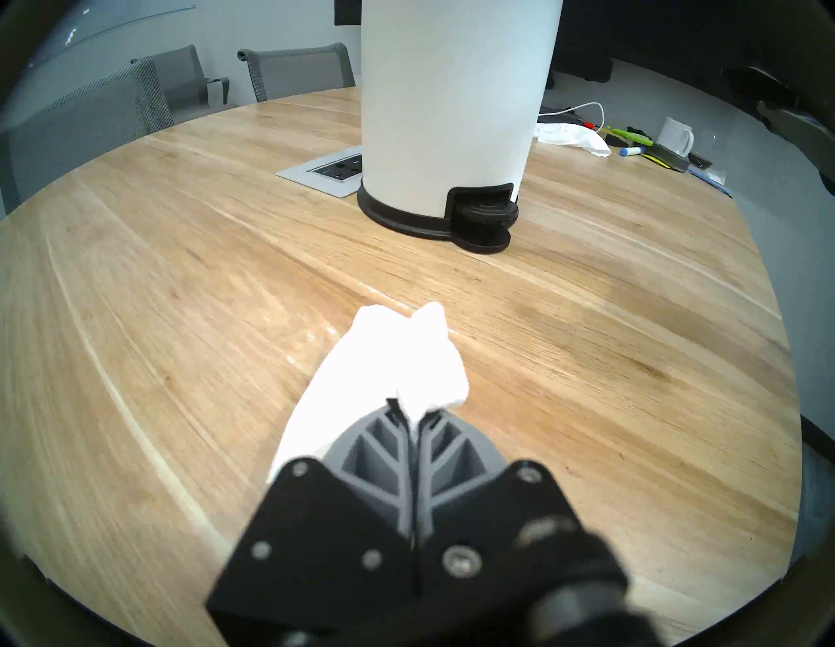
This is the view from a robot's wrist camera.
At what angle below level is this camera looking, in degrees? 45
